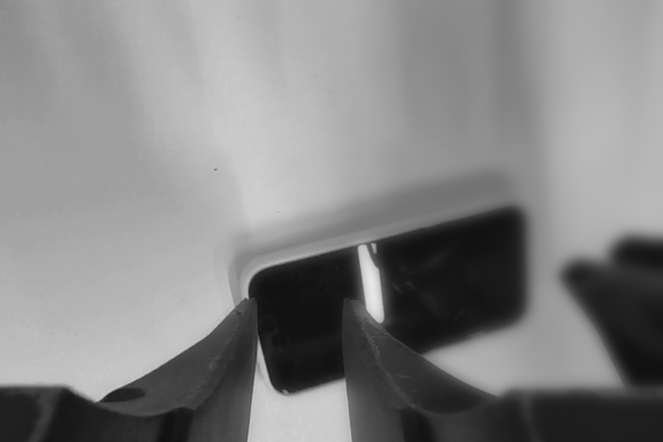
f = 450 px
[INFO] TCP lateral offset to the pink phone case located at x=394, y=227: right by 45 mm
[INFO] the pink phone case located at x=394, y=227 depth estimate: 209 mm
